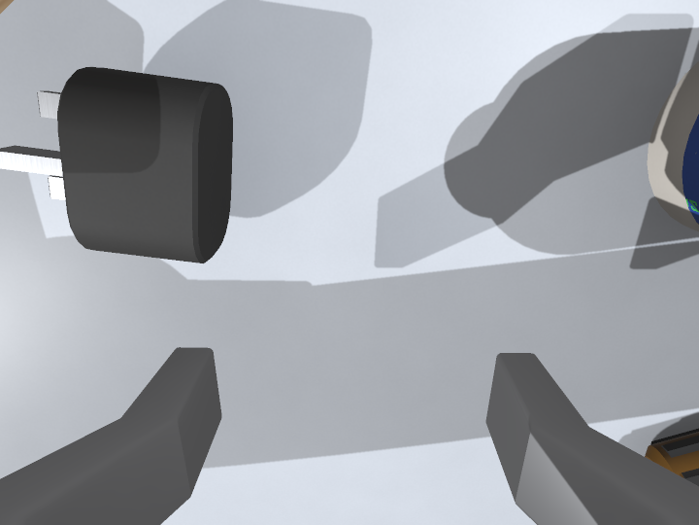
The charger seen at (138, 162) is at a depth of 9.8cm.
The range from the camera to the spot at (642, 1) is 11.4cm.
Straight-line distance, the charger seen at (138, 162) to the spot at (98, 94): 1.6cm.
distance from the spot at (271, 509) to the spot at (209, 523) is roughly 2.8cm
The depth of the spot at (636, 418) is 16.5cm.
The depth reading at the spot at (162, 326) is 15.1cm.
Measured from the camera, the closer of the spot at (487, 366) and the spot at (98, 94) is the spot at (98, 94).
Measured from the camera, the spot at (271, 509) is 18.4cm away.
